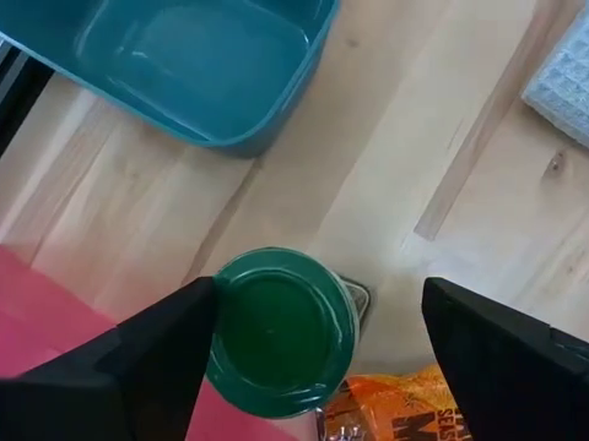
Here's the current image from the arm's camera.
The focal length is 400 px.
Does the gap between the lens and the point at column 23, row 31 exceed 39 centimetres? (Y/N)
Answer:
N
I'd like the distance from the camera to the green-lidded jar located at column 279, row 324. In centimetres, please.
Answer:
10.4
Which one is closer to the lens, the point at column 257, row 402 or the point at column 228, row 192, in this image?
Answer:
point at column 257, row 402
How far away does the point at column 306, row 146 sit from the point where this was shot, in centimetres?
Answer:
22.0
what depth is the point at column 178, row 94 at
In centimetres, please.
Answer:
22.3
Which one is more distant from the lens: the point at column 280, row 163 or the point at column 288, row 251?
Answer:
point at column 280, row 163
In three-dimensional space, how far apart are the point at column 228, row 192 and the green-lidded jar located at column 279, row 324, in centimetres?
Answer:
12.7
